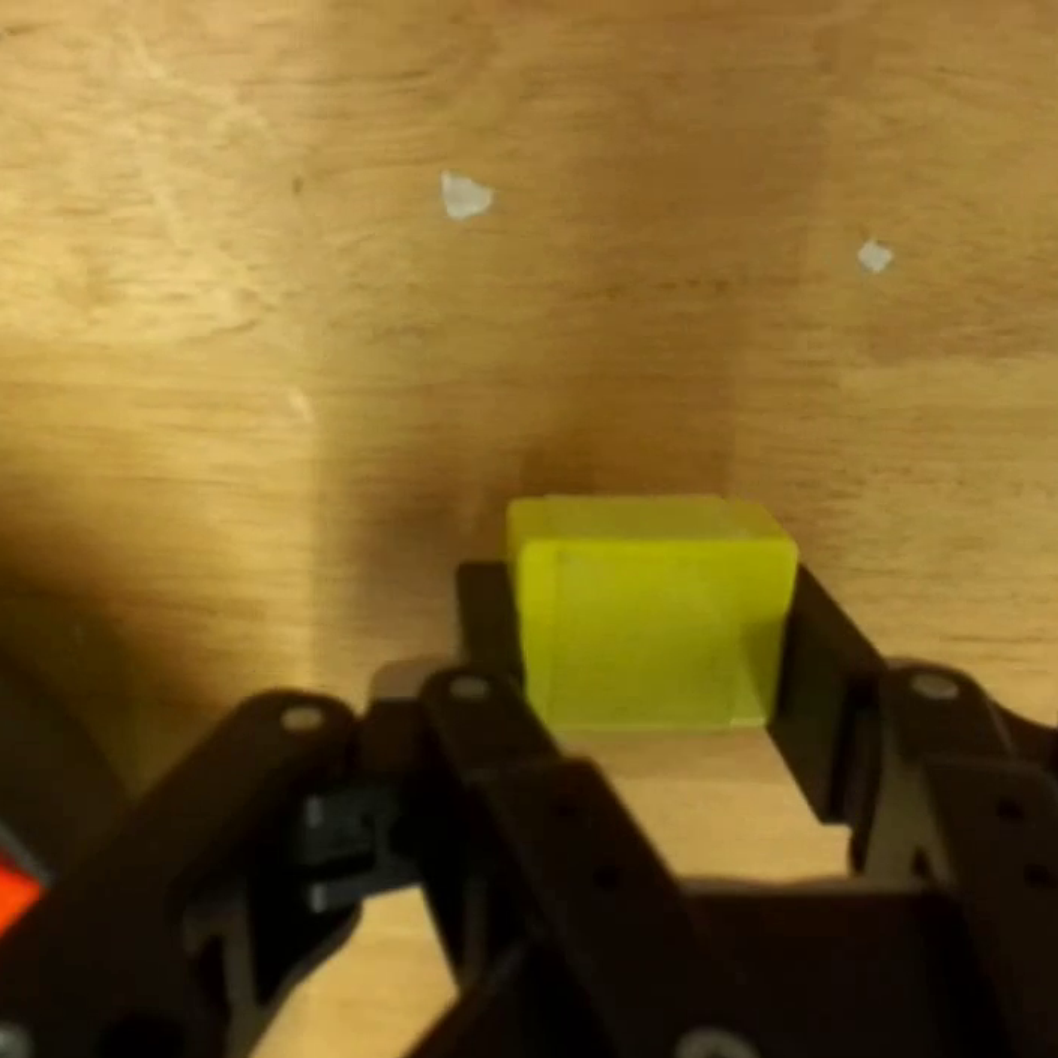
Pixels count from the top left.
true width of the yellow-green block = 0.038 m.
the yellow-green block distance from lens = 0.151 m.
